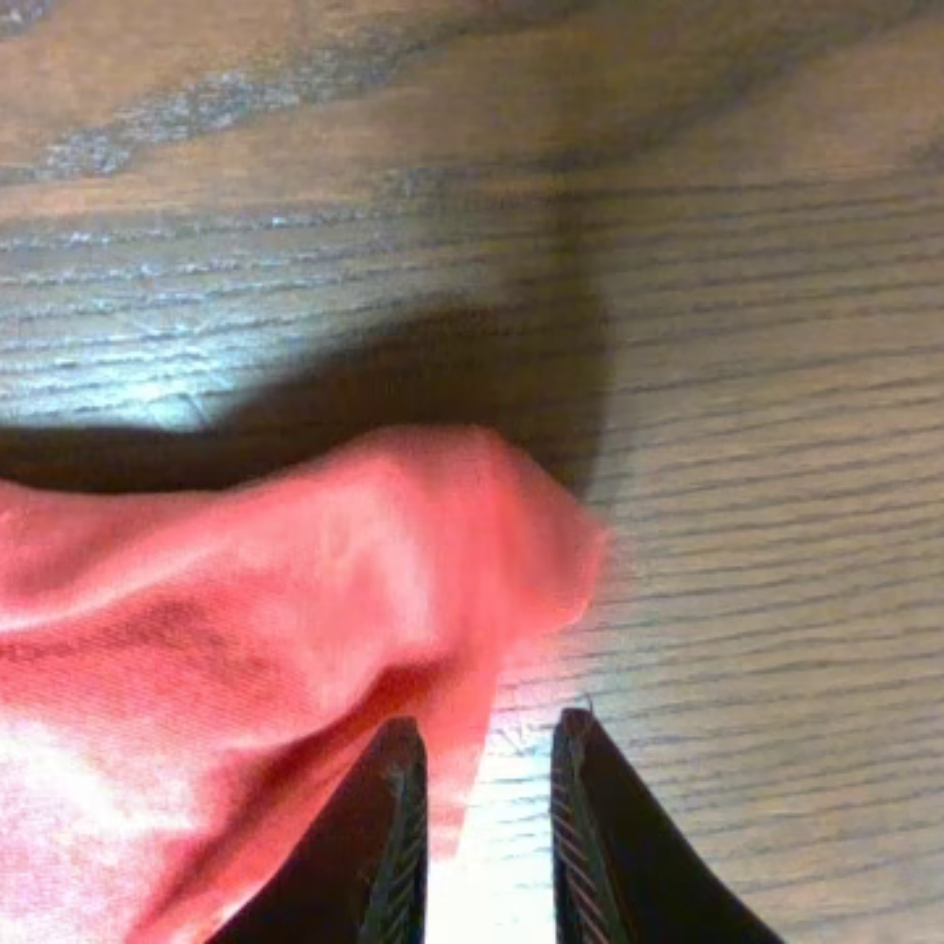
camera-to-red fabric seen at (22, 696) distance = 14.2 cm
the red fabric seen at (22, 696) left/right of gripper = Left
